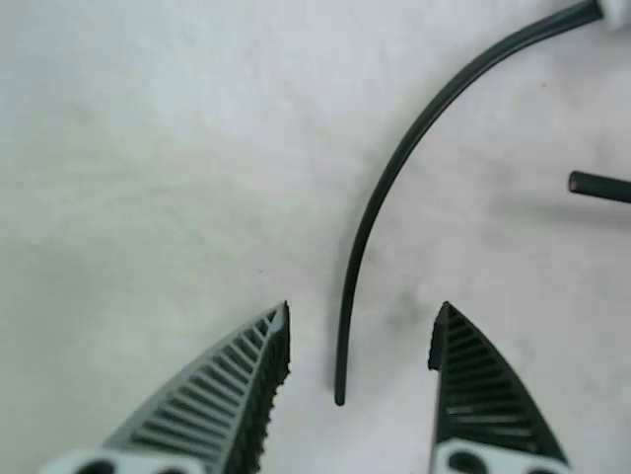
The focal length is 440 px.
The estimated depth of the surface at (535, 56) from the camera is 4.4 inches.
The estimated depth of the surface at (367, 238) from the camera is 4.8 inches.
The estimated depth of the surface at (310, 85) from the camera is 4.6 inches.
The estimated depth of the surface at (219, 36) from the camera is 4.5 inches.
